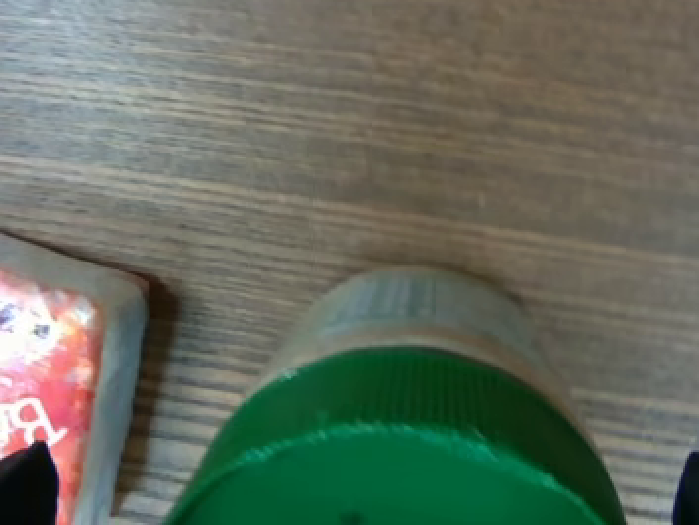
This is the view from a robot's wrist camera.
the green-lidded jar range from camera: 74 mm
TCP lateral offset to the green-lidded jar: 4 mm right
